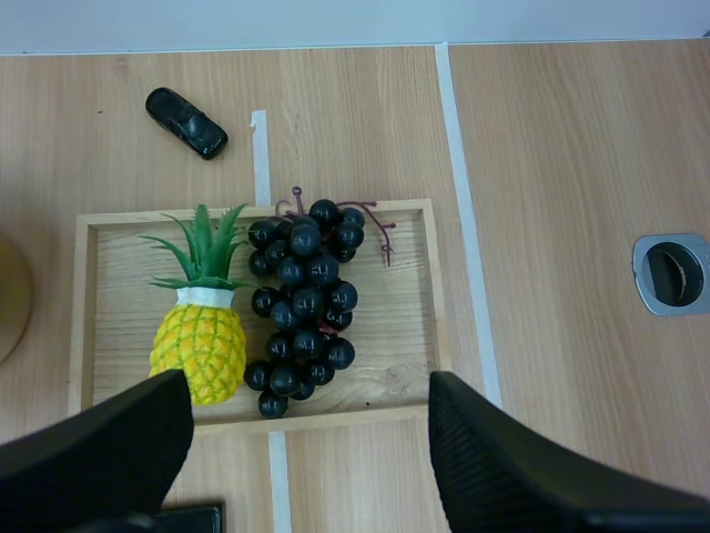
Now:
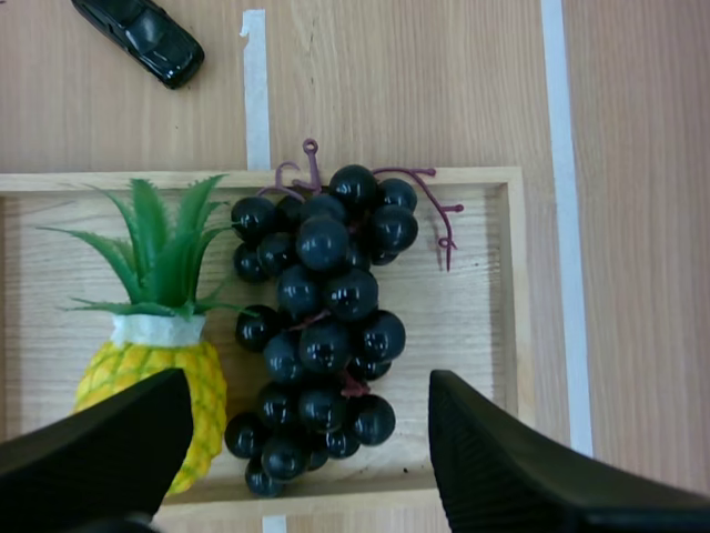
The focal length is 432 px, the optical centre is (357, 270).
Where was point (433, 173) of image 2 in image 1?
[374, 204]
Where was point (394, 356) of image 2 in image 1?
[352, 308]
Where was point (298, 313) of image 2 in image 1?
[292, 285]
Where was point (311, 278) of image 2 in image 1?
[299, 262]
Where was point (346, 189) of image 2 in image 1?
[319, 213]
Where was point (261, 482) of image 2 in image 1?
[269, 406]
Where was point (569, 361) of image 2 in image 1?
[478, 327]
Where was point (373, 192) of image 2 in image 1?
[336, 215]
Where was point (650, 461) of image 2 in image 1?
[540, 396]
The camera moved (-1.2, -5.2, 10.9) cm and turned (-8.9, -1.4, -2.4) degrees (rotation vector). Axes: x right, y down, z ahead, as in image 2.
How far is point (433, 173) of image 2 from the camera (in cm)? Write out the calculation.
Same point in image 1: (374, 204)
Lens distortion: small
With the camera's turn undone = (374, 204) rotated by (8.9, 1.4, 2.4) degrees = (390, 134)
Disparity in x = 390 − 433 = -43 px
Pixels from centre = 390 − 357 = 33 px
Depth = (focal length × move right − pixels from centre × move ahead) / disparity = (432 × (-1.2) − 33 × 10.9) / (-43) = (-518.4 − 359.7) / (-43) = -878.1 / (-43) = 20.4 cm
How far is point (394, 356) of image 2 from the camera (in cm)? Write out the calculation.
Same point in image 1: (352, 308)
Lens distortion: small
With the camera's turn undone = (352, 308) rotated by (8.9, 1.4, 2.4) degrees = (362, 241)
Disparity in y = 241 − 356 = -115 px
Pixels from centre = 241 − 270 = -29 px
Depth = (focal length × move down − pixels from centre × move ahead) / disparity = (432 × (-5.2) − (-29) × 10.9) / (-115) = (-2246.4 − (-316.1)) / (-115) = -1930.3 / (-115) = 16.8 cm
